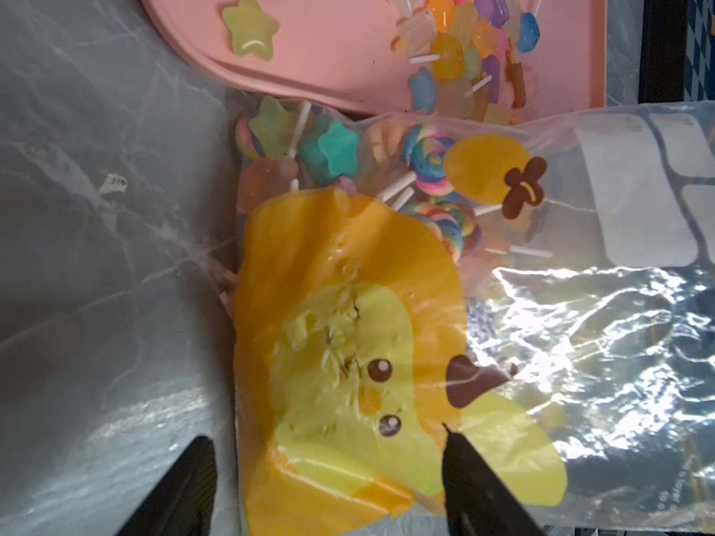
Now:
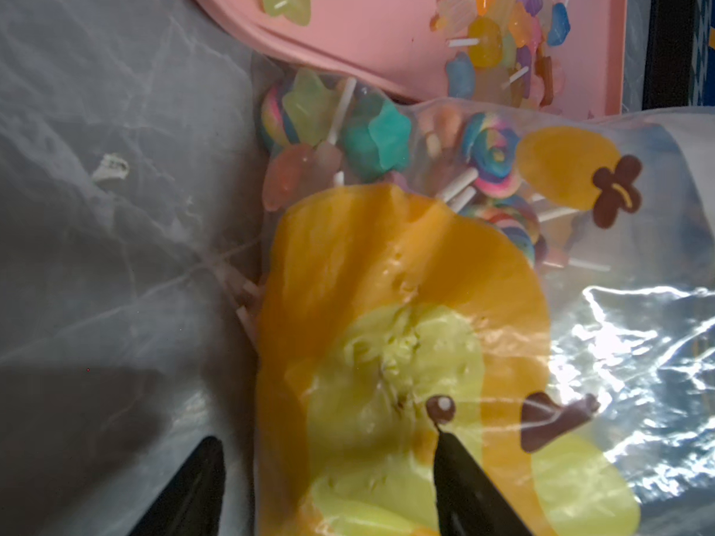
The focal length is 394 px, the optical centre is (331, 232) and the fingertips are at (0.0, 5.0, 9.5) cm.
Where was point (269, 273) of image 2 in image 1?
[242, 263]
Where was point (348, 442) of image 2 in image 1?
[303, 395]
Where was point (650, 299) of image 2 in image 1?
[550, 278]
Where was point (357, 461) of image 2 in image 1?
[312, 411]
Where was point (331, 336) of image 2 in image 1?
[286, 310]
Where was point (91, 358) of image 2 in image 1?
[102, 330]
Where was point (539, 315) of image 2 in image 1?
[455, 291]
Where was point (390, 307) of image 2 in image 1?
[334, 286]
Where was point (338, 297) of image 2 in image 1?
[292, 279]
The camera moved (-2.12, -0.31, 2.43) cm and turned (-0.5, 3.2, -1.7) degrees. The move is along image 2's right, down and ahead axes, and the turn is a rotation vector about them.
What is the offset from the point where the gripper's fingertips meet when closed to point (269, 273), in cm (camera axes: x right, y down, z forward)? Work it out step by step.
Same point in image 1: (242, 263)
Lens distortion: small
With the camera's turn undone = (242, 263) rotated by (0.5, -3.2, 1.7) degrees = (218, 257)
Disparity in x = 218 − 269 = -51 px
Pixels from centre = 218 − 331 = -113 px
Depth = (focal length × move right − pixels from centre × move ahead) ÷ disparity = (394 × (-2.12) − (-113) × 2.43) ÷ (-51) = (-835.28 − (-274.59)) ÷ (-51) = -560.69 ÷ (-51) = 11.0 cm
Right of the camera = (x − centre x) × depth ÷ focal length = (269 − 331) × 11.0 ÷ 394 = -1.7 cm
Down from the camera = (y − centre y) × depth ÷ focal length = (273 − 232) × 11.0 ÷ 394 = 1.1 cm
Offset = (right, down, depth) − fingertips = (-1.7, 1.1, 11.0) − (0.0, 5.0, 9.5) = (-1.7, -3.9, 1.5) cm
Between the fingers? no
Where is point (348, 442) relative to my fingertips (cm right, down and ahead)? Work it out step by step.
Same point in image 1: (303, 395)
Lens distortion: small
With the camera's turn undone = (303, 395) rotated by (0.5, -3.2, 1.7) degrees = (276, 391)
Disparity in x = 276 − 348 = -72 px
Pixels from centre = 276 − 331 = -55 px
Depth = (focal length × move right − pixels from centre × move ahead) ÷ disparity = (394 × (-2.12) − (-55) × 2.43) ÷ (-72) = (-835.28 − (-133.65)) ÷ (-72) = -701.63 ÷ (-72) = 9.7 cm
Right of the camera ≈ 0.4 cm
Down from the camera ≈ 4.9 cm
Offset = (right, down, depth) − fingertips = (0.4, 4.9, 9.7) − (0.0, 5.0, 9.5) = (0.4, -0.1, 0.2) cm
Between the fingers? yes
